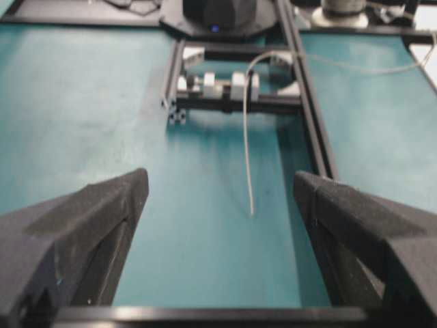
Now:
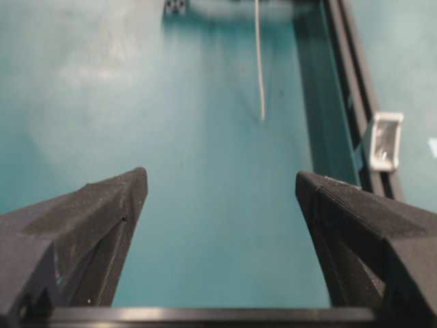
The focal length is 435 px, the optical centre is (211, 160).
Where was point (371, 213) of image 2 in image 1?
on the gripper
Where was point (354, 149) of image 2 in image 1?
hidden
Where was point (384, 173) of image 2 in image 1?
hidden
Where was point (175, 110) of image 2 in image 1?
[177, 207]
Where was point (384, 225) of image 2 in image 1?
on the gripper
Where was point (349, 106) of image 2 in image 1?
hidden
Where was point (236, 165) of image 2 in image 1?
[229, 255]
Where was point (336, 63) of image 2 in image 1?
[313, 166]
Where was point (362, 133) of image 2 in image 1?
hidden
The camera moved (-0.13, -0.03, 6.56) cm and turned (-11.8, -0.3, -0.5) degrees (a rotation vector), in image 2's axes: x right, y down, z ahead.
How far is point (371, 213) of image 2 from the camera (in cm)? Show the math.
In image 1: it moves with the camera, so can't triangulate
Depth by eye ≈ 11.4 cm
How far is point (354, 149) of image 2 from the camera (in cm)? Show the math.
In image 1: hidden, so can't triangulate
Depth by eye ≈ 32.1 cm
